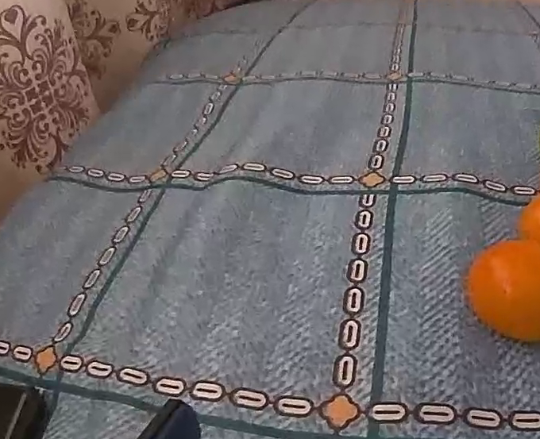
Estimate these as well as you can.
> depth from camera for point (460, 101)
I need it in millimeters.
From the lens, point (460, 101) is about 299 millimeters away.
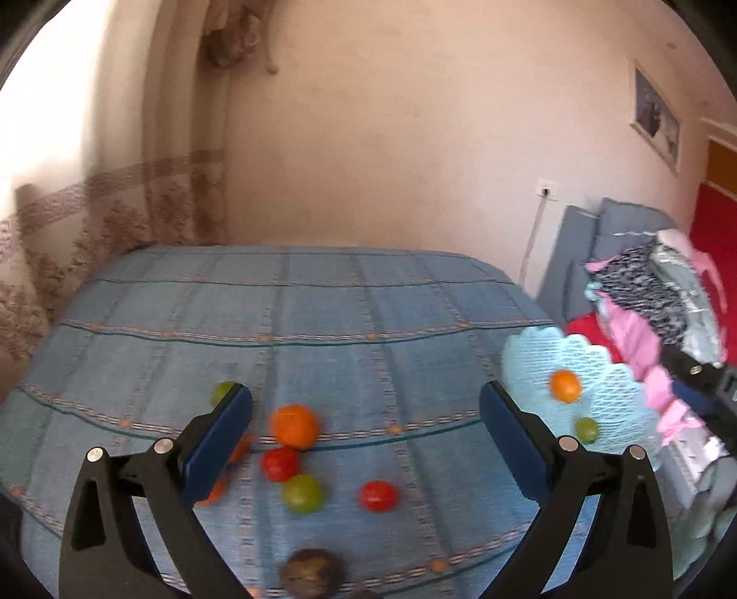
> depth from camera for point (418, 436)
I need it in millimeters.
From the lens, point (418, 436) is about 231 millimeters away.
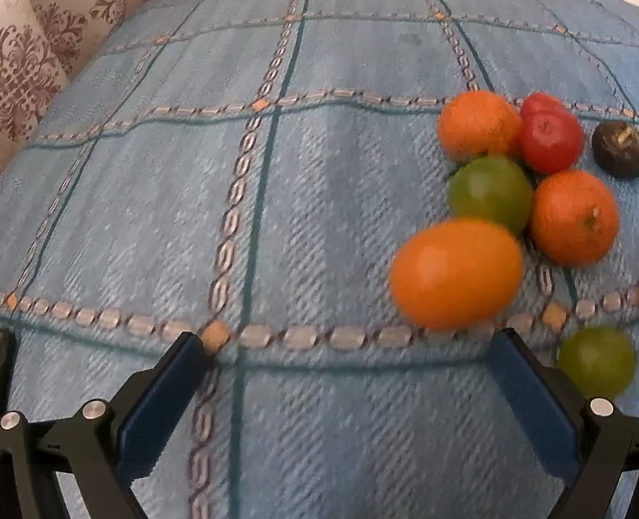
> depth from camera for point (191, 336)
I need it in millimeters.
From the lens, point (191, 336) is about 106 millimeters away.
